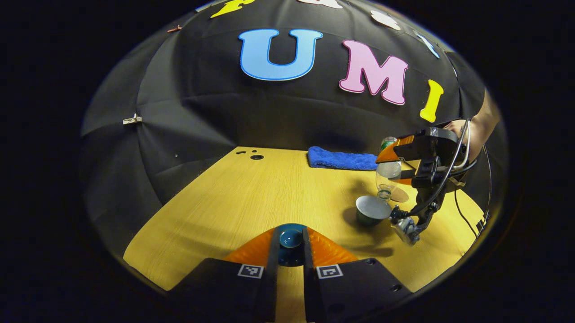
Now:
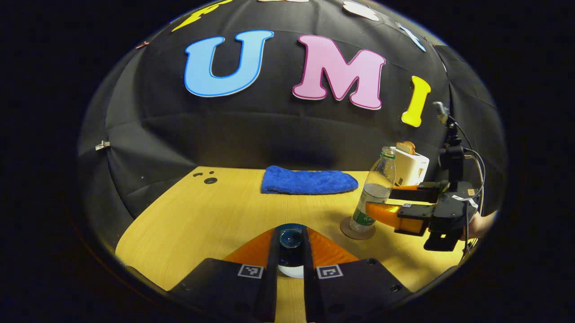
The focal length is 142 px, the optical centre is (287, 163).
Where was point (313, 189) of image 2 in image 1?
[353, 166]
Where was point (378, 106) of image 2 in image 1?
[402, 103]
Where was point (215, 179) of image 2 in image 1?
[261, 156]
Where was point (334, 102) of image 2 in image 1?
[370, 96]
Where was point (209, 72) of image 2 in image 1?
[266, 58]
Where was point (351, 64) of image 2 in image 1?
[382, 67]
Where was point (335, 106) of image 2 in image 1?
[370, 99]
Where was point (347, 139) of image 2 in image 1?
[377, 128]
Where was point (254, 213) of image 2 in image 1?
[311, 181]
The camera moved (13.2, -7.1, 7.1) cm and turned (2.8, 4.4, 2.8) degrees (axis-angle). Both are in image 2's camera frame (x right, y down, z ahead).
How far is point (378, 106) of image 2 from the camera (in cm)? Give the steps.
Match in image 1: (402, 103)
Lens distortion: too large to triangulate
Estimated depth ≈ 44.7 cm
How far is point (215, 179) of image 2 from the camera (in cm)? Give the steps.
Match in image 1: (261, 156)
Lens distortion: too large to triangulate
Estimated depth ≈ 50.9 cm
